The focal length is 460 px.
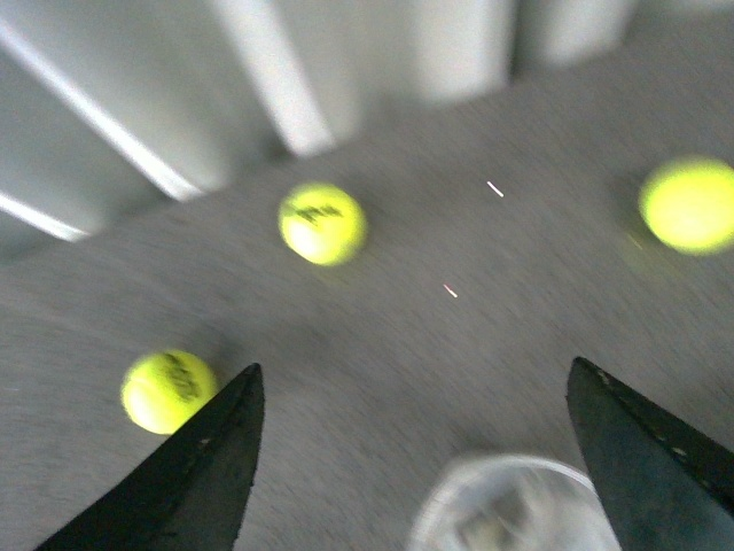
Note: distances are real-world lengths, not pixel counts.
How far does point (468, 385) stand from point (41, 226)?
0.46 metres

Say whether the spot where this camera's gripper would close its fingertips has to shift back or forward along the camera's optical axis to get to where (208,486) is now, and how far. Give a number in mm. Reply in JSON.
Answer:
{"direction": "back", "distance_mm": 27}

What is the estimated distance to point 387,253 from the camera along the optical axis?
42.6 centimetres

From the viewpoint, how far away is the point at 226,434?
0.08m

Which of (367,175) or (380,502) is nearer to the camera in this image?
(380,502)

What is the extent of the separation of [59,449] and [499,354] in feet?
1.28

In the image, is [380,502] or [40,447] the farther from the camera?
[40,447]

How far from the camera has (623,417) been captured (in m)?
0.08

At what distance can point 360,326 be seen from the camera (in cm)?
40.3

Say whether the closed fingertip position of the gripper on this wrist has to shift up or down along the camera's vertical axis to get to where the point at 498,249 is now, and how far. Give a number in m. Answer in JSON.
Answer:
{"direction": "up", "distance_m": 0.051}

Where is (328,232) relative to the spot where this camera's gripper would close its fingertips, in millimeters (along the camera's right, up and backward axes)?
(-40, 62, -275)

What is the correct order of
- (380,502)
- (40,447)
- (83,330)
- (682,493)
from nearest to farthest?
(682,493) → (380,502) → (40,447) → (83,330)

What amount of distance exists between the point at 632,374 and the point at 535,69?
30.5cm

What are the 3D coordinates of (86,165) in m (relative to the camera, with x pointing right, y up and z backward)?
(-0.271, 0.113, -0.439)

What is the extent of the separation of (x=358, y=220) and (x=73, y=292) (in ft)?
1.01

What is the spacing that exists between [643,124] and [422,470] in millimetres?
383

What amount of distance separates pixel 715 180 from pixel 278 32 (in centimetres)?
34.5

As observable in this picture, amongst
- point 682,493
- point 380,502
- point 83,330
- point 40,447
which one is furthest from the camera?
point 83,330

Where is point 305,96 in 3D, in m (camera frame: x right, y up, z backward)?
(-0.053, 0.161, -0.397)

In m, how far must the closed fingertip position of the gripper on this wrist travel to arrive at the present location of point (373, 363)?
0.29

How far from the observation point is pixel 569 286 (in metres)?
0.39

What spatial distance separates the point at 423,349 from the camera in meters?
0.39

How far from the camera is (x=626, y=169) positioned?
0.42 meters

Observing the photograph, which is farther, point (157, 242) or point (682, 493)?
point (157, 242)

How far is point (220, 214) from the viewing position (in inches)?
18.60

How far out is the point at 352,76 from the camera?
0.41 metres

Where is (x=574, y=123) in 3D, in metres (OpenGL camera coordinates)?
(0.206, 0.158, -0.452)
